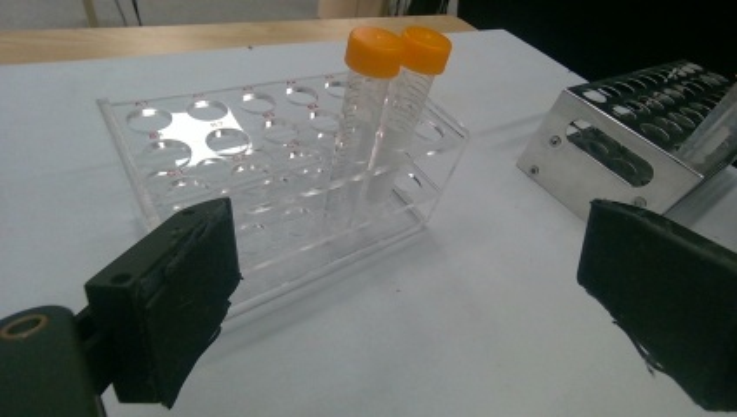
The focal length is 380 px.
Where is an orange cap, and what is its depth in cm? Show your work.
Pixel: (374, 47)
Edges: (346, 46), (401, 57)
Span in pixels = √((401 - 346)² + (57 - 46)²) = 56 px
Physical span ≈ 2.0 cm
Depth = focal length × physical span / span in pixels = 380 × 2.0 / 56 = 13.6 cm
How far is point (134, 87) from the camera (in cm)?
28.5
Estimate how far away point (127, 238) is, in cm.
19.6
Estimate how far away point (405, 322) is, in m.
0.20
